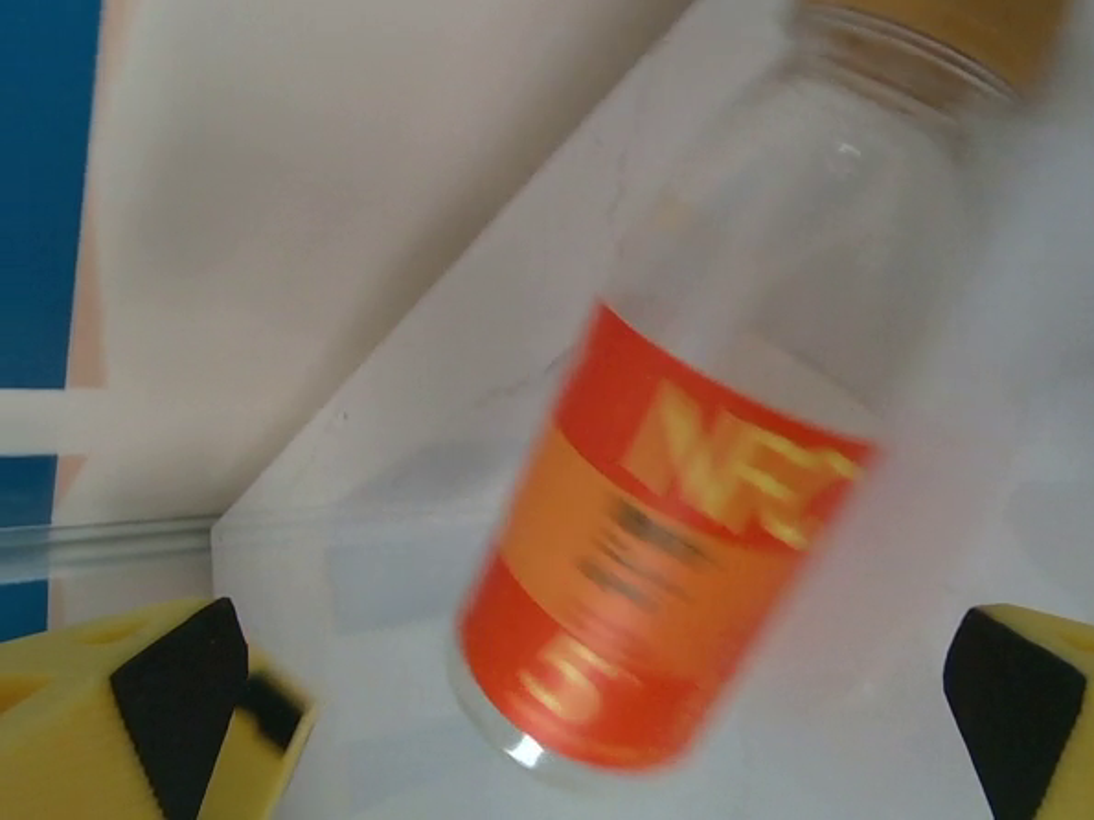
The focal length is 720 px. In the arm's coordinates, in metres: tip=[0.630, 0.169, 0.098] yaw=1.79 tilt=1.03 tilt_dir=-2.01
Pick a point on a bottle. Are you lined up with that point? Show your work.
Bottle: pixel (708, 508)
Going straight down, the gripper lands at: (905, 572)
Gap right in the image ≈ -0.006 m
Gap up in the image ≈ 0.015 m
Image right, in the arm's axes = (cos(yaw), sin(yaw)) = (cos(1.79), sin(1.79)) = (-0.217, 0.976)
Image up, in the arm's axes = (-sin(yaw), cos(yaw)) = (-0.976, -0.217)
Move = gap right * image right + gap up * image up = -0.006 * (-0.217, 0.976) + 0.015 * (-0.976, -0.217) = (-0.013, -0.009) m
Target = tip + move = (0.630, 0.169) + (-0.013, -0.009) = (0.617, 0.160) m
Distance to move = sqrt((-0.013)^2 + (-0.009)^2) = 0.016 m
Lined up (within 0.02 m)? 0.016 < 0.02, so yes
